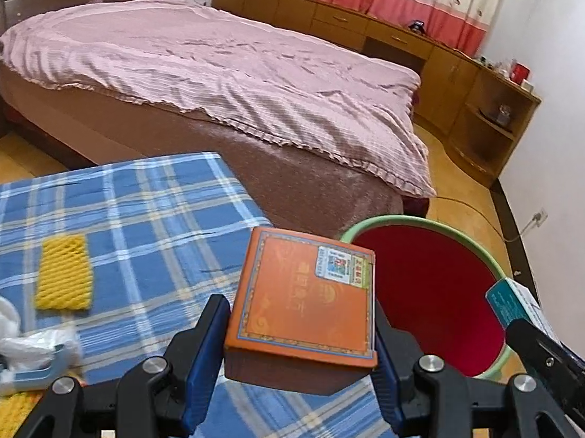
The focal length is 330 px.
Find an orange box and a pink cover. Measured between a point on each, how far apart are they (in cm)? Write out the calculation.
Orange box: at (302, 317), depth ≈ 9.1 cm
Pink cover: at (364, 99), depth ≈ 98.4 cm
Offset across the image ≈ 46.6 cm
Depth offset = 98.4 − 9.1 = 89.3 cm
Straight-line distance = √(offset across the image² + depth offset²) = √(46.6² + 89.3²) = 100.7 cm
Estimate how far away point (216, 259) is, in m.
0.322
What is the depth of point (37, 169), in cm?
108.3
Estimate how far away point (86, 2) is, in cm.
143.1
